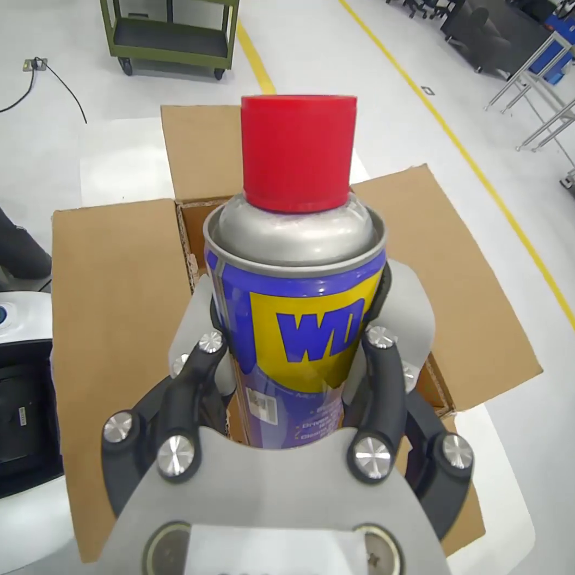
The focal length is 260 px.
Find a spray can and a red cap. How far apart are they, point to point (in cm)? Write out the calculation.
Spray can: at (295, 256), depth ≈ 7.2 cm
Red cap: at (295, 140), depth ≈ 6.7 cm
Difference in the image plane ≈ 3.0 cm
Depth difference = 7.2 − 6.7 = 0.5 cm
Distance = √(difference in the image plane² + depth difference²) = √(3.0² + 0.5²) = 3.0 cm
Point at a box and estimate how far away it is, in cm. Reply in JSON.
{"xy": [126, 264], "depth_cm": 24.7}
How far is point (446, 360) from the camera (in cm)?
28.2
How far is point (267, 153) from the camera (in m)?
0.070
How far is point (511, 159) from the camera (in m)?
2.170
